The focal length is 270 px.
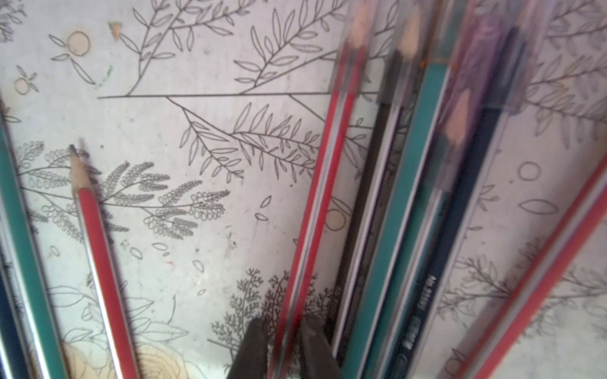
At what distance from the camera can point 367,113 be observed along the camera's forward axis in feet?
0.295

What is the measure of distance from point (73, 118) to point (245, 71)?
6.6 centimetres

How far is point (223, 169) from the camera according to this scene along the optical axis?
0.093m

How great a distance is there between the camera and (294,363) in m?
0.103

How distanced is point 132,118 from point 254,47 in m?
0.050

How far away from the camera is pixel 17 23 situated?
0.087 m

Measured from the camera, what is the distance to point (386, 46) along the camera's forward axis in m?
0.087

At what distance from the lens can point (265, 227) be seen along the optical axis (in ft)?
0.314

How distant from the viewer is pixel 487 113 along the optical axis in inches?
3.27

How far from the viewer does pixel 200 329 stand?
0.333 feet

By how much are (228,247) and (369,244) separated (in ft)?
0.163

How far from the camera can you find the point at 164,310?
10.1 centimetres

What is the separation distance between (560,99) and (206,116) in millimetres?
112

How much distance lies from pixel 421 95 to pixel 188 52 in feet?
0.251

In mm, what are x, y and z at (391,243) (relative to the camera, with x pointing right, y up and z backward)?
(28, -16, -90)

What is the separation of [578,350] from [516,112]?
3.10 inches

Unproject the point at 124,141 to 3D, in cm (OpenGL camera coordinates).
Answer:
(-6.5, 1.6, -9.2)

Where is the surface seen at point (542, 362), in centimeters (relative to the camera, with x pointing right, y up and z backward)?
(8.1, -5.5, -10.0)
